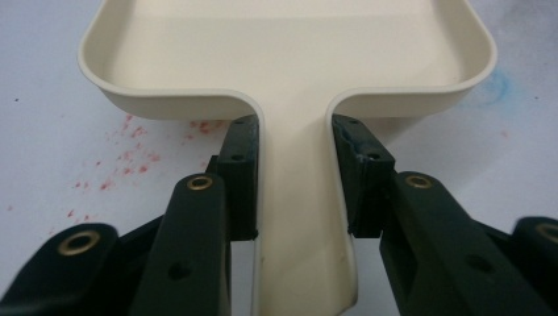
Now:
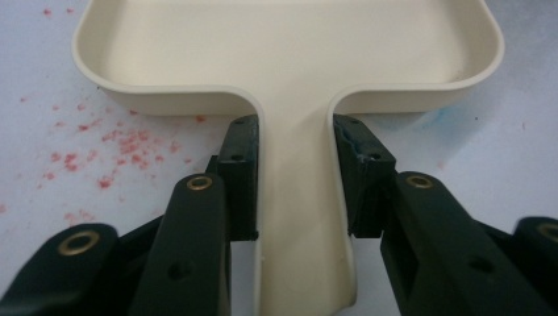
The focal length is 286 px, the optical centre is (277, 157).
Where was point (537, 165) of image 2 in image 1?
out of view
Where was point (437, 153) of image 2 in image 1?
[501, 125]
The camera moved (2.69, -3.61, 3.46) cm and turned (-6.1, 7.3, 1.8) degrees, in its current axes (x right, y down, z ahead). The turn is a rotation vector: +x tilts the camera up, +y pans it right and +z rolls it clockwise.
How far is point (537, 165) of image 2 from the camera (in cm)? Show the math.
In image 1: out of view, so can't triangulate
Depth ≈ 12.7 cm
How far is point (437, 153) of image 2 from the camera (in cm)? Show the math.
In image 1: (501, 125)
Lens distortion: small
With the camera's turn undone = (501, 125) rotated by (6.1, -7.3, -1.8) degrees = (449, 92)
Shift in y = 92 - 153 = -61 px
Pixels from centre = 92 - 157 = -65 px
Depth = (focal length · move down - pixels from centre · move ahead) / shift = (286 · (-3.61) - (-65) · 3.46) / (-61) = (-1032.46 - (-224.9)) / (-61) = -807.56 / (-61) = 13.2 cm
